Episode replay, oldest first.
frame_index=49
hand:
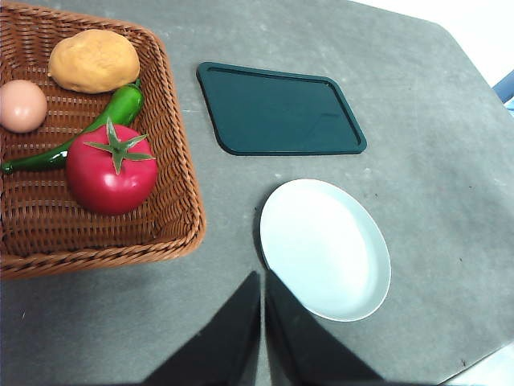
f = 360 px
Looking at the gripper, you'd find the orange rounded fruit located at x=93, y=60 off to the left in this shot.
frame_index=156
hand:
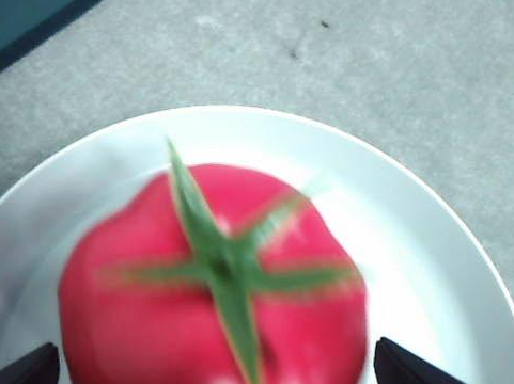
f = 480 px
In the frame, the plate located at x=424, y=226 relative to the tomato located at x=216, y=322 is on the right.
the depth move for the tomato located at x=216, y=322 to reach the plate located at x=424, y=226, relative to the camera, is farther
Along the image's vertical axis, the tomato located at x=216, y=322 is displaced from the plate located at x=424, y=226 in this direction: down.
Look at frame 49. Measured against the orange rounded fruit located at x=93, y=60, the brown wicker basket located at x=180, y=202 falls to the right in the image.
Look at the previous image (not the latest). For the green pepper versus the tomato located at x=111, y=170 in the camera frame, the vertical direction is up.
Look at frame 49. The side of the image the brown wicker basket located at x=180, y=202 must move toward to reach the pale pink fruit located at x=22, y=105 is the left.
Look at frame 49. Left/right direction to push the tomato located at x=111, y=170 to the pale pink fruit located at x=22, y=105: left.
